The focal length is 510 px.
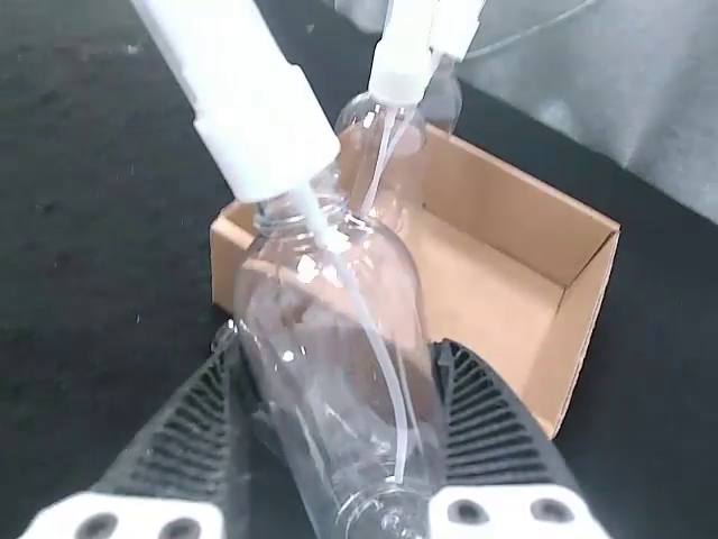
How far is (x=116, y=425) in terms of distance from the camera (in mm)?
197

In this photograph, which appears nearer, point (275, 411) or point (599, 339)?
point (275, 411)

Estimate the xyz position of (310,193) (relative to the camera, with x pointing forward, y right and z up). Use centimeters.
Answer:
(10.0, -0.8, 1.4)

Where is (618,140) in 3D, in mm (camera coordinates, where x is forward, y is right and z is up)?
(391, 203, 95)

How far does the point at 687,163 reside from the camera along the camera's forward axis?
0.37m

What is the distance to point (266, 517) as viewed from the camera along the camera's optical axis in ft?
0.61

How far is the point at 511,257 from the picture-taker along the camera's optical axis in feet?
0.99

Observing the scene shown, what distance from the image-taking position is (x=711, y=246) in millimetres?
354

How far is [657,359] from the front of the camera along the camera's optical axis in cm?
27.6

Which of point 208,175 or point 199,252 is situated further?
point 208,175

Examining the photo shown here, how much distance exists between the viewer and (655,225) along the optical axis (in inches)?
14.04

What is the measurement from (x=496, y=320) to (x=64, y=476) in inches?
8.06

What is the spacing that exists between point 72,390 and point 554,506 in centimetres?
18.9

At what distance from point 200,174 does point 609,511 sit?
0.859 feet

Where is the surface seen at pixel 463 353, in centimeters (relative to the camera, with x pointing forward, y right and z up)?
(11.7, 2.5, -2.0)

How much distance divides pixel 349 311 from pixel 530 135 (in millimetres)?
340

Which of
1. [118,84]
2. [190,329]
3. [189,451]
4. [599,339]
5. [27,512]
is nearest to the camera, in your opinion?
[189,451]

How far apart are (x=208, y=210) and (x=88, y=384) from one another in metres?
0.11

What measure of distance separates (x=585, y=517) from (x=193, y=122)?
30.4 centimetres

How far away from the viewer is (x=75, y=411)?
19.7 cm

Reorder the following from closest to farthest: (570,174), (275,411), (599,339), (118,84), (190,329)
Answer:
(275,411) → (190,329) → (599,339) → (118,84) → (570,174)

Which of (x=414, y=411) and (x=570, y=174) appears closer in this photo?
(x=414, y=411)

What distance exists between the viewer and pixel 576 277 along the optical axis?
28.8 centimetres
